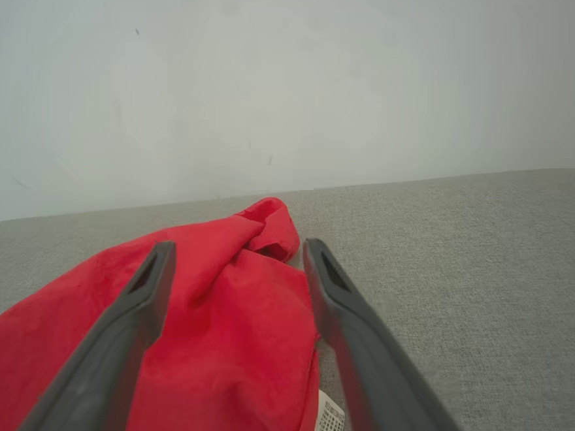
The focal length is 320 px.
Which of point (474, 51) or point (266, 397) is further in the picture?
point (474, 51)

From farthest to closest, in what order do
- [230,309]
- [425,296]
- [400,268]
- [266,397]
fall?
[400,268], [425,296], [230,309], [266,397]

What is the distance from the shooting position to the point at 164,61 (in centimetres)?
49.5

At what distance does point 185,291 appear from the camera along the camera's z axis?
0.20 metres

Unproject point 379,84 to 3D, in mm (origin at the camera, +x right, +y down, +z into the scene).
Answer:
(139, -199, 503)

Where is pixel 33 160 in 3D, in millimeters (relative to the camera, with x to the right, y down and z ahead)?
(-519, -112, 595)

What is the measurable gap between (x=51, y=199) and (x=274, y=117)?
0.52 meters

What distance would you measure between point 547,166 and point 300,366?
0.58 metres

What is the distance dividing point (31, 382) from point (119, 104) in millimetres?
485

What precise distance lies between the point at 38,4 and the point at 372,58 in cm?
53.6

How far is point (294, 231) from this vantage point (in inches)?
11.43

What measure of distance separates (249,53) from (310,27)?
9.5 centimetres

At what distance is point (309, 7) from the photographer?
1.492 feet

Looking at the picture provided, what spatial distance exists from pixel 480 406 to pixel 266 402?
11.7cm

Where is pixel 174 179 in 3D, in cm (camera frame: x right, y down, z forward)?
(-21.7, -7.0, 60.0)

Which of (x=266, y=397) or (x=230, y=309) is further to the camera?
(x=230, y=309)

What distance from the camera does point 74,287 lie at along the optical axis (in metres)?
0.22

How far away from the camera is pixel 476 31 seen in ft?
1.51

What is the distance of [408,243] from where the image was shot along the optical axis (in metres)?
0.30

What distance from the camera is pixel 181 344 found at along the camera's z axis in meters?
0.19

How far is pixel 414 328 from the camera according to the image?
0.22 m

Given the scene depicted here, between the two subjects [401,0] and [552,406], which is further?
[401,0]

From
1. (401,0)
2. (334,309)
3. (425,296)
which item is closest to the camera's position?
(334,309)
